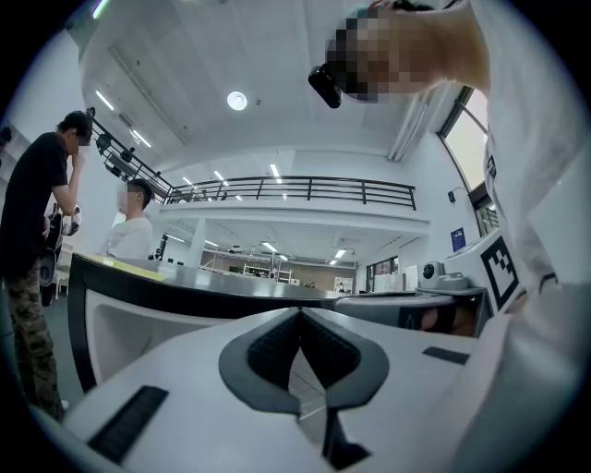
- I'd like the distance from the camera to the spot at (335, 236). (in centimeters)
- 367.9cm
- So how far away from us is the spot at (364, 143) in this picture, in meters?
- 3.298m
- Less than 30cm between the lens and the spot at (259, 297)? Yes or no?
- yes
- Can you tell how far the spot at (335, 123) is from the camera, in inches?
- 122.7in
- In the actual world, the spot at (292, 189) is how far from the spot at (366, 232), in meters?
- 2.009m
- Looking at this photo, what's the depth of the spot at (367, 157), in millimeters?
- 3399mm
